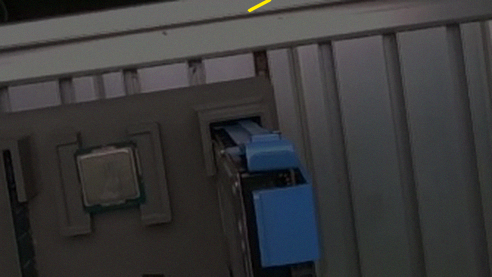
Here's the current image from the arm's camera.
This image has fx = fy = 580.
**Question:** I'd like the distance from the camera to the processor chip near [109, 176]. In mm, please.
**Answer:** I'd estimate 336 millimeters.

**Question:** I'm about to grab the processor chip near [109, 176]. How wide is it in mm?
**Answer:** About 33 millimeters across.

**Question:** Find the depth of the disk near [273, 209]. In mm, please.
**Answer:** About 197 millimeters from the camera.

